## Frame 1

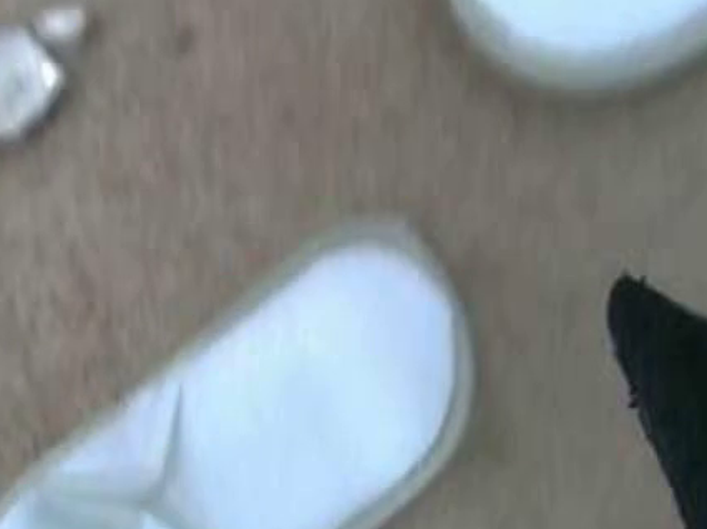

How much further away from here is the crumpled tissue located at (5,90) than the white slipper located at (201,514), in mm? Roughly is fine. 68mm
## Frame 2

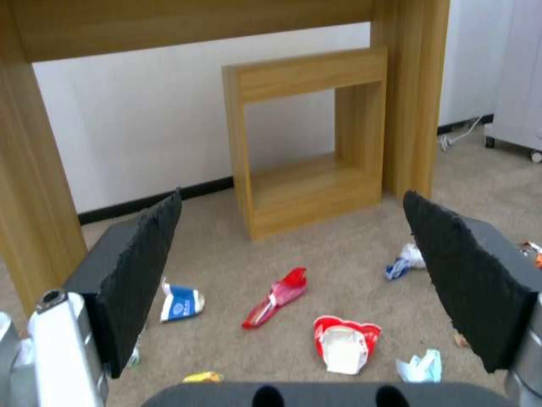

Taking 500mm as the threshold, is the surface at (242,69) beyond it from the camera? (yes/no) Yes
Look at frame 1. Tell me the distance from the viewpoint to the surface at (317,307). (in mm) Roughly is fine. 299mm
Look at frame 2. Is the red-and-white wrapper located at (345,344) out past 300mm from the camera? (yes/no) Yes
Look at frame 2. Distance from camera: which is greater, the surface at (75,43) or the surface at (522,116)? The surface at (522,116)
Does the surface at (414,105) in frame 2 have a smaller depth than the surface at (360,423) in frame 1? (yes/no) No
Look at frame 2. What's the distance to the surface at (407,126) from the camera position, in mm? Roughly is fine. 1069mm
